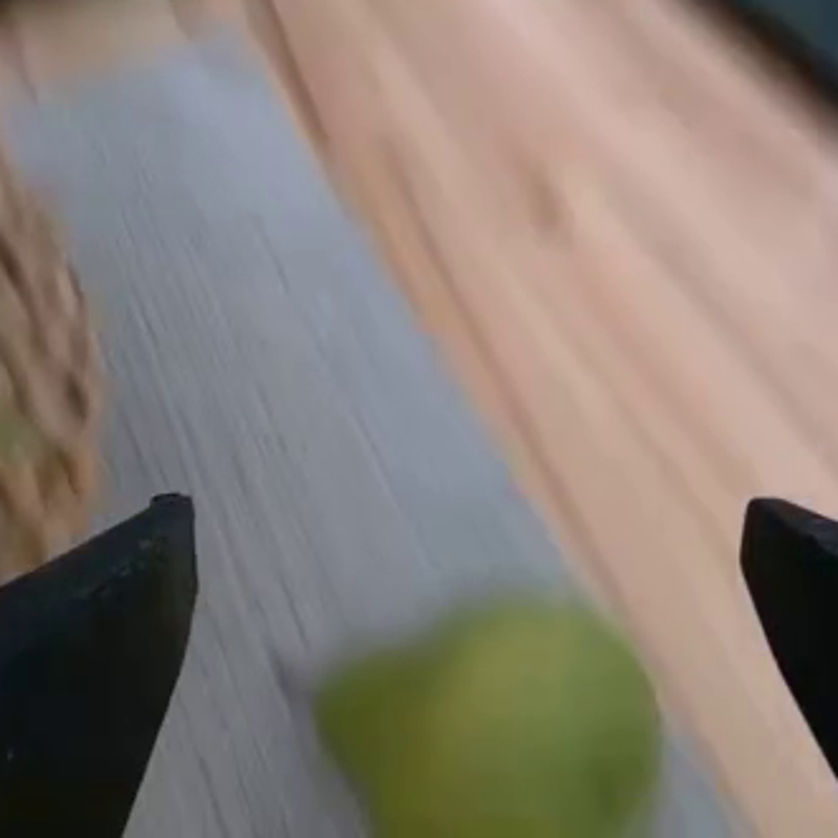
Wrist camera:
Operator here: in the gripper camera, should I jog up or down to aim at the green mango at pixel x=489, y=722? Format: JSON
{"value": "down"}
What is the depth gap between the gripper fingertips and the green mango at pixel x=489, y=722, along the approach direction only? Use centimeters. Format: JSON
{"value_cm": 4.7}
